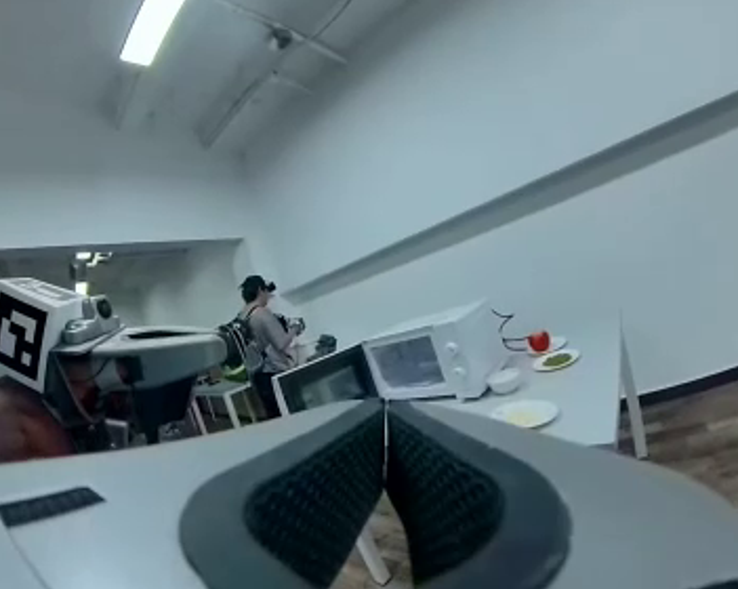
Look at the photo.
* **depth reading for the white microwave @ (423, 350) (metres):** 1.078
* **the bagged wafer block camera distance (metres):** no bagged wafer block in this image
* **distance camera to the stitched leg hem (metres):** no stitched leg hem visible
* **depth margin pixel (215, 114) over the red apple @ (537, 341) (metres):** 1.643
